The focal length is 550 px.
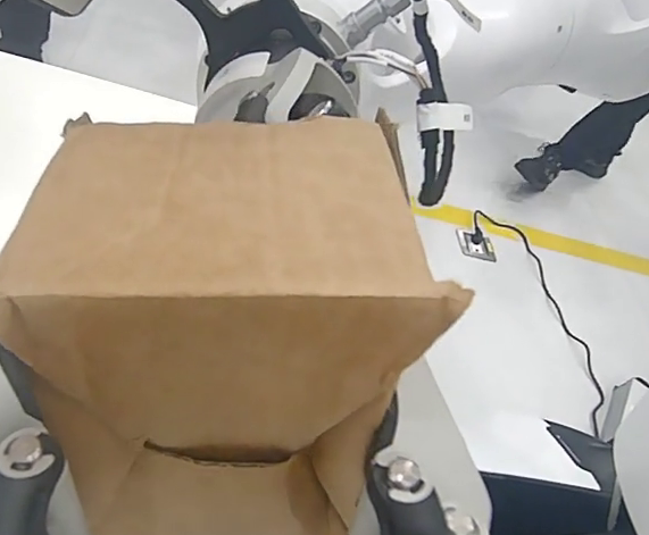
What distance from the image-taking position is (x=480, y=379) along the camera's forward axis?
1.467 m

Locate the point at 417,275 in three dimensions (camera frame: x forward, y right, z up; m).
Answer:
(0.092, 0.015, -0.001)

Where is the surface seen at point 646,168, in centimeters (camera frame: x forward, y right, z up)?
(285.4, 147.5, 44.6)

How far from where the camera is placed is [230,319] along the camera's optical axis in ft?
0.278

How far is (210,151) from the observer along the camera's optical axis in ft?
0.388

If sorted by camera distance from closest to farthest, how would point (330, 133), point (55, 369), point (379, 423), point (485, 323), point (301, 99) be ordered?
point (55, 369)
point (379, 423)
point (330, 133)
point (301, 99)
point (485, 323)

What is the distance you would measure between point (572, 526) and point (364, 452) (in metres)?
0.855

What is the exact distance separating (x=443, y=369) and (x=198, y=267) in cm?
141.2

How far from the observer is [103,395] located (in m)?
0.091

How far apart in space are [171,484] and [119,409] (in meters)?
0.024

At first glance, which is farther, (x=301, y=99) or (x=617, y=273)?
(x=617, y=273)

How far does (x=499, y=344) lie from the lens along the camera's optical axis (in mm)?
1589

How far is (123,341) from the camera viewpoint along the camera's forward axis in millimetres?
84

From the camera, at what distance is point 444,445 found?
0.103m

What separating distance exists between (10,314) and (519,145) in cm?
265.9

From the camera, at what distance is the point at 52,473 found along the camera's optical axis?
0.249 feet

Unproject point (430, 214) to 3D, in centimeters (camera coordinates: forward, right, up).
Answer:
(192.0, 34.0, 17.0)

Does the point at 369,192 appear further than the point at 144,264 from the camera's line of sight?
Yes

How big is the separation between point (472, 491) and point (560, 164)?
2.540 meters

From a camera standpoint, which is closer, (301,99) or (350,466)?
(350,466)

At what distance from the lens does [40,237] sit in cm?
9.0

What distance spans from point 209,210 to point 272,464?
53 mm

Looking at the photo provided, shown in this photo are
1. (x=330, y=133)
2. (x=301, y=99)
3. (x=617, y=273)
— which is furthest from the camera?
(x=617, y=273)
